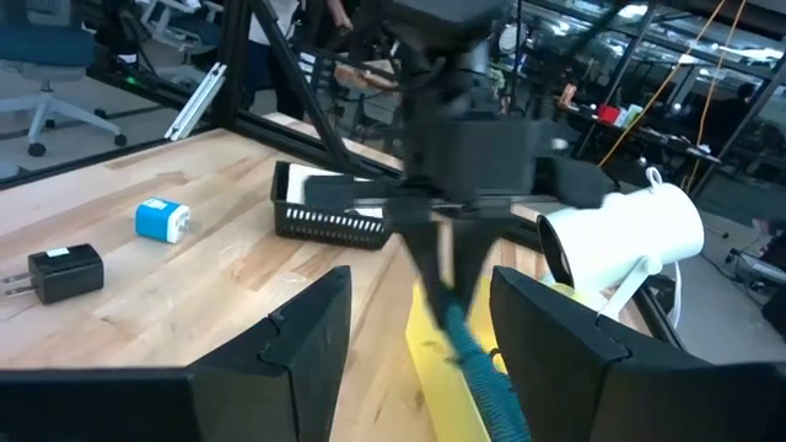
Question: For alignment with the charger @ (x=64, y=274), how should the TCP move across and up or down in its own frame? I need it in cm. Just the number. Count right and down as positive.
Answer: [-25.2, 8.6]

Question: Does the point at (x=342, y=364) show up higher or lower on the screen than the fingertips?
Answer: lower

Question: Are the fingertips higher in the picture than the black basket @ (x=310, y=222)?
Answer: no

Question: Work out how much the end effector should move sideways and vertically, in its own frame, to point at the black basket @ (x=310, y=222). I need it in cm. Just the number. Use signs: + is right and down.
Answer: [-10.2, 10.8]

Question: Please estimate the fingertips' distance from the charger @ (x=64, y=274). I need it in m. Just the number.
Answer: 0.312

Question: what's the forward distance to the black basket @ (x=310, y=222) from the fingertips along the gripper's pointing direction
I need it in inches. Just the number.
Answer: 12.8

